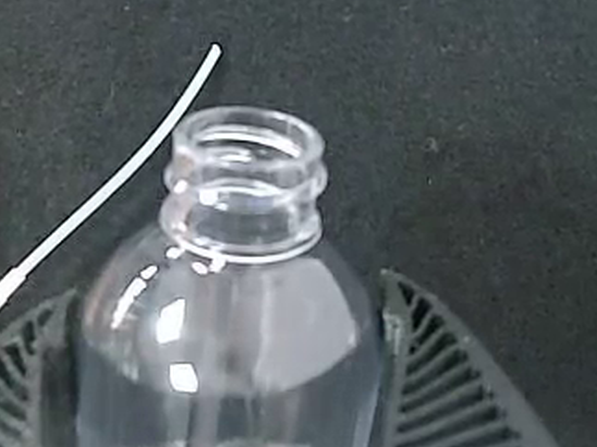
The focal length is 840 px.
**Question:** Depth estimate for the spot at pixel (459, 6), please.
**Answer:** 25.6 centimeters

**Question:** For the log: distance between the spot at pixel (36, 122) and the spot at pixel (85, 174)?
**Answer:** 2.4 centimeters

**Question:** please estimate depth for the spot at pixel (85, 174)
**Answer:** 24.0 centimeters

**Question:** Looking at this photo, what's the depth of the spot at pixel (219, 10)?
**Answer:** 25.8 centimeters

